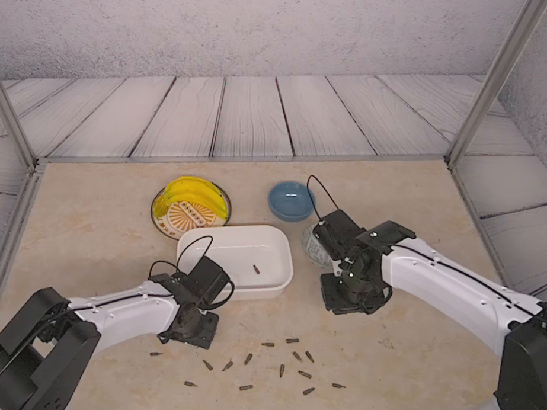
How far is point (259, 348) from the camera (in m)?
0.895
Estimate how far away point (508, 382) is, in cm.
46.0
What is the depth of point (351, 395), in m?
0.835
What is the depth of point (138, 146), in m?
1.243
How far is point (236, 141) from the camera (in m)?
1.226
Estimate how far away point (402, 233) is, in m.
0.625
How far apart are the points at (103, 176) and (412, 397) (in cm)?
87.6
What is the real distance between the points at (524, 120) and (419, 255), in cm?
64.0
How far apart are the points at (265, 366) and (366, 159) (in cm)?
66.3
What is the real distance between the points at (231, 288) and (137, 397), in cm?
28.4
